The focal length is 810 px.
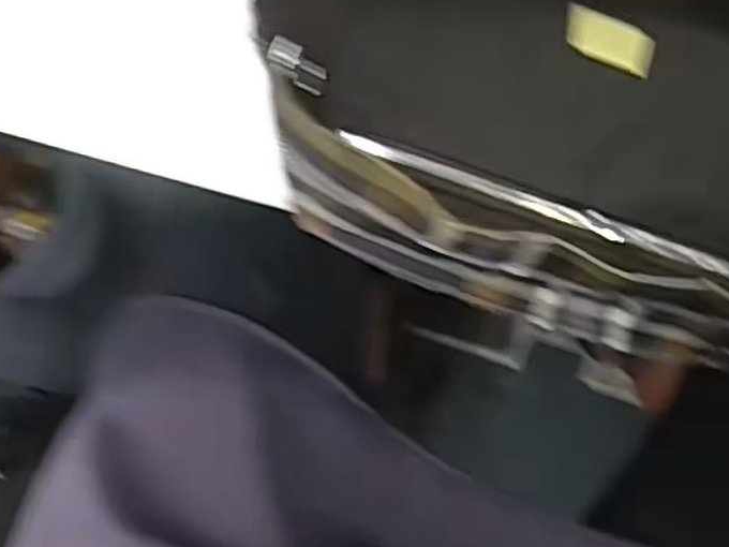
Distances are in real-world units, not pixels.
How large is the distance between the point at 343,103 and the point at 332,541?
0.235m

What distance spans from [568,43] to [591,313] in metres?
0.100

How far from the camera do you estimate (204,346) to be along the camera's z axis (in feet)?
1.305

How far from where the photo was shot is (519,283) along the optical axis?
0.290m

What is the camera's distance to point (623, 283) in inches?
9.79

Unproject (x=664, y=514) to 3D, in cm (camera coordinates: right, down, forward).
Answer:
(21.7, 17.5, 58.9)

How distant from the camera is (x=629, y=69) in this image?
30.6 cm

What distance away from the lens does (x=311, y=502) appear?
0.410m

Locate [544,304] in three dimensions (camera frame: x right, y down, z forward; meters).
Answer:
(0.064, 0.011, 0.294)

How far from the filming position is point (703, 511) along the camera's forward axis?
0.565 metres

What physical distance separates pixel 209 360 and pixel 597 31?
0.748 feet

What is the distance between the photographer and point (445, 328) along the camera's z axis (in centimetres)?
102.0

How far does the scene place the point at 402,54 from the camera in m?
0.302

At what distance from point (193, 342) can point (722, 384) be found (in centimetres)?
35.9

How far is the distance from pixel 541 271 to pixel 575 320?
4.2 cm

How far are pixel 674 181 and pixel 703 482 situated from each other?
339mm

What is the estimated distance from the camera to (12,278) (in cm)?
80.5

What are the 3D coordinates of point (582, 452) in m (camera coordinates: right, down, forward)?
(0.291, 0.241, 1.086)
